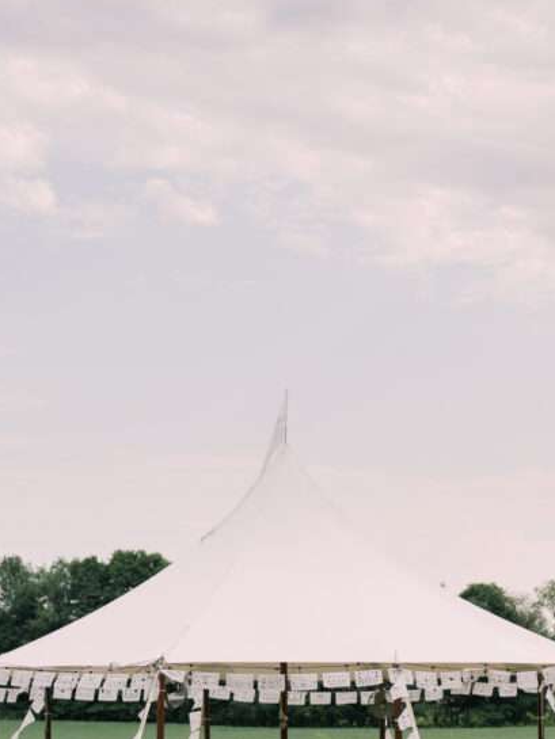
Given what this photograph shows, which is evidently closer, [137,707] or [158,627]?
[158,627]

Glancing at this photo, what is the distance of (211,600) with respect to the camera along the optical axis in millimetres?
17298

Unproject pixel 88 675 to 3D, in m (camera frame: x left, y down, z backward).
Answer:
(2.01, 3.27, -16.99)

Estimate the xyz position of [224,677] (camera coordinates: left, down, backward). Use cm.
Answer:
(55, 323, -1669)

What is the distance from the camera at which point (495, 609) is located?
3016 inches

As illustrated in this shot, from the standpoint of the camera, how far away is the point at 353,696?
17294 millimetres

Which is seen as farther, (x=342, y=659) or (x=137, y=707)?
(x=137, y=707)

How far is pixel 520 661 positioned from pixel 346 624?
185 cm

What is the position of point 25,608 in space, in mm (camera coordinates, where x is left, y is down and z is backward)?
(11870, 11255, -75103)

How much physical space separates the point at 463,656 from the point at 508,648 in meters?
0.76

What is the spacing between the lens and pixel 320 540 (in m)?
18.7

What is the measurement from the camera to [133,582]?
246 feet

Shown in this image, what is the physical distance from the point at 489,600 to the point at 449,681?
5994cm

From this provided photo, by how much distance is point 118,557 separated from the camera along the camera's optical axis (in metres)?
75.3

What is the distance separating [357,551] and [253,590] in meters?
1.67

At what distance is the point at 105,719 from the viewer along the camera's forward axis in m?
64.5

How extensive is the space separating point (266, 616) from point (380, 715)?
354cm

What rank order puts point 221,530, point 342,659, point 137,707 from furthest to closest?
point 137,707, point 221,530, point 342,659

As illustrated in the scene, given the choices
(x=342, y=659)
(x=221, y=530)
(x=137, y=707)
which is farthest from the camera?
(x=137, y=707)

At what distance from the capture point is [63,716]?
209 ft

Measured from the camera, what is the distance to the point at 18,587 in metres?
76.2

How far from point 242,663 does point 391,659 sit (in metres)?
1.53
